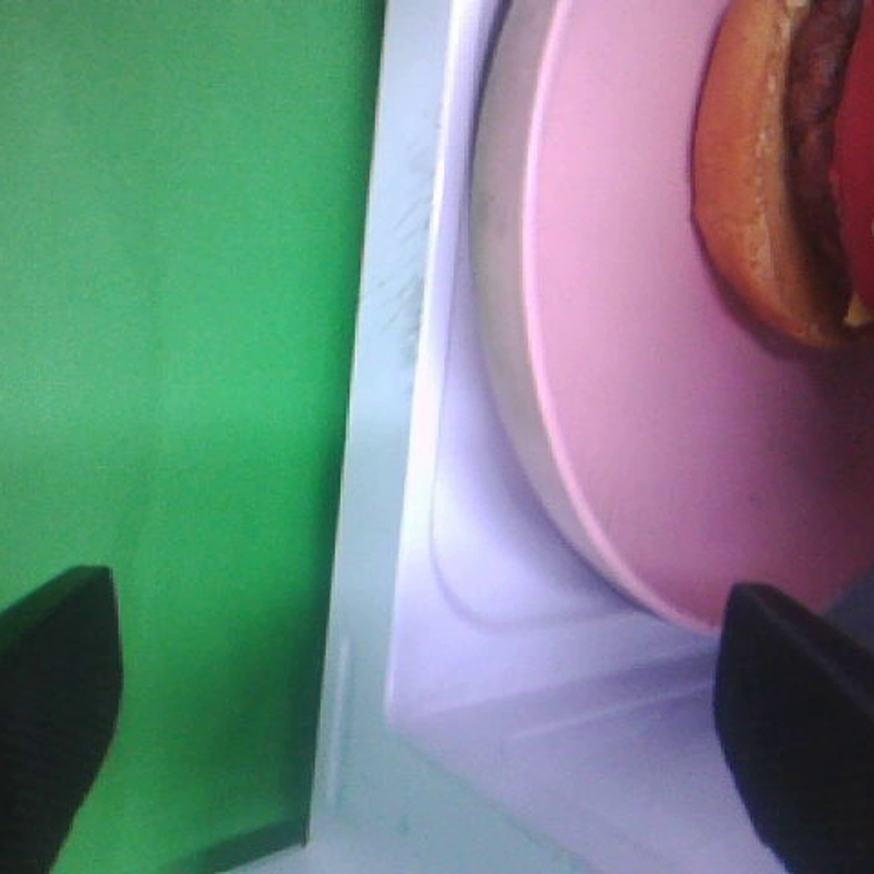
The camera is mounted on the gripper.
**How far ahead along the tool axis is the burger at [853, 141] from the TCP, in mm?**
Approximately 97 millimetres

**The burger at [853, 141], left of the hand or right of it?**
Right

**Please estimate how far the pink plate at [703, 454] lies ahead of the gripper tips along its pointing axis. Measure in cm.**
Approximately 11.7 centimetres

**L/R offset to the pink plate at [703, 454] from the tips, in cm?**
Right 7.5 centimetres

